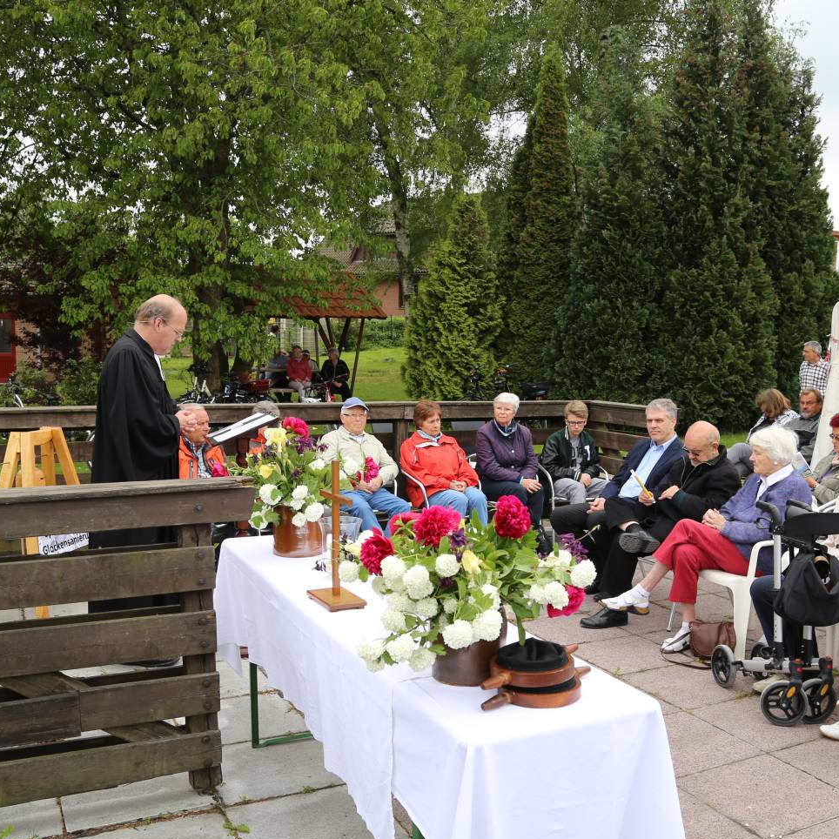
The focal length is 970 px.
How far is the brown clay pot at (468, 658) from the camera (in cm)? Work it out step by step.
Endpoints: (432, 677), (506, 631)
Real span ~ 23.5 cm
Apparent span = sqrt((506 - 432)**2 + (677 - 631)**2) = 87 px
Depth = focal length * real span / apparent span = 970 * 23.5 / 87 = 262.0 cm
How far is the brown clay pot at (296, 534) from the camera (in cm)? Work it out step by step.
Endpoints: (272, 532), (324, 532)
Real span ~ 22.4 cm
Apparent span = 324 - 272 = 52 px
Depth = focal length * real span / apparent span = 970 * 22.4 / 52 = 417.8 cm
